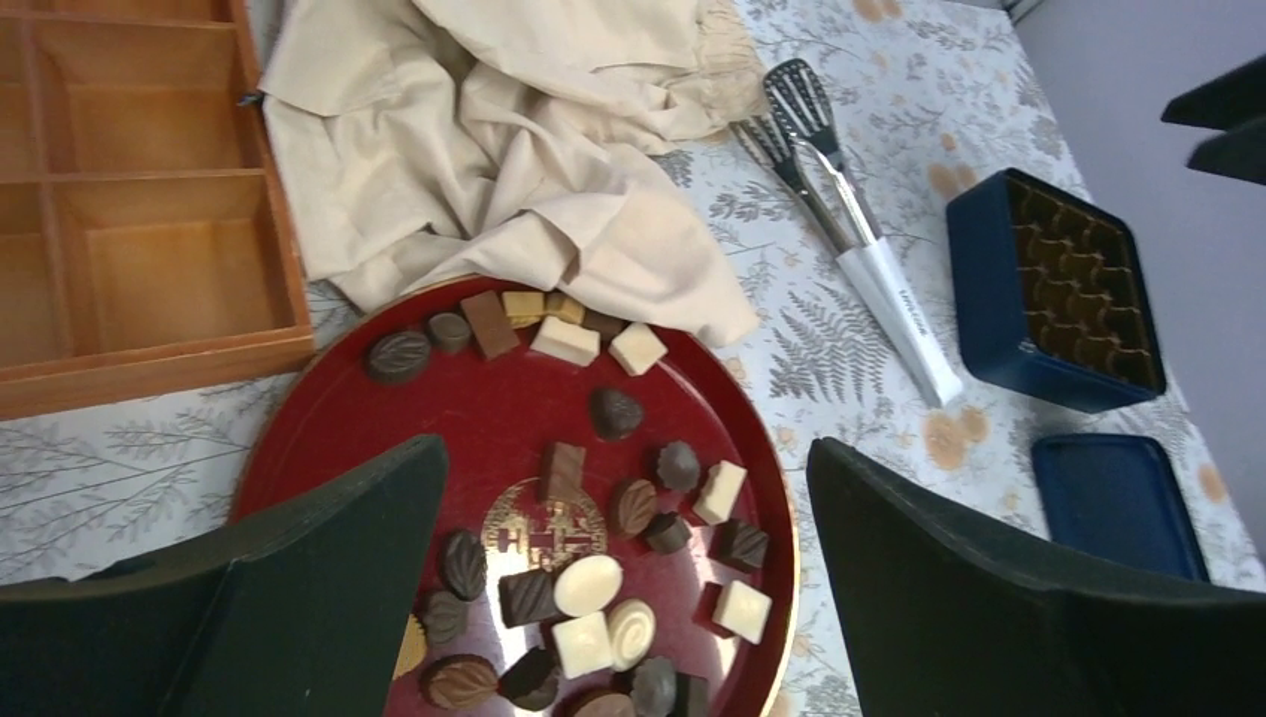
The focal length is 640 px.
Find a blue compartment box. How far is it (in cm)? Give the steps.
Location: (1057, 332)
Edge pixels: (1019, 171), (1073, 408)
Size in pixels = sqrt((1073 - 1019)^2 + (408 - 171)^2) = 243 px
True size: about 21.5 cm
Depth = focal length * true size / size in pixels = 640 * 21.5 / 243 = 56.6 cm
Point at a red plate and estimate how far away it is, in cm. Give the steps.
Location: (508, 404)
Edge pixels: (260, 441), (792, 527)
Size in pixels = sqrt((792 - 260)^2 + (527 - 441)^2) = 539 px
True size: about 29.4 cm
Depth = focal length * true size / size in pixels = 640 * 29.4 / 539 = 34.9 cm
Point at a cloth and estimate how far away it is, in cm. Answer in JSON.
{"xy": [472, 118], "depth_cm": 37.7}
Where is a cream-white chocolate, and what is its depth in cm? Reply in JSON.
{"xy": [745, 604], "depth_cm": 36.9}
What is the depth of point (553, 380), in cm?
37.9
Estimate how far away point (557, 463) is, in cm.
35.1
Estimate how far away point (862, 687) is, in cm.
11.5
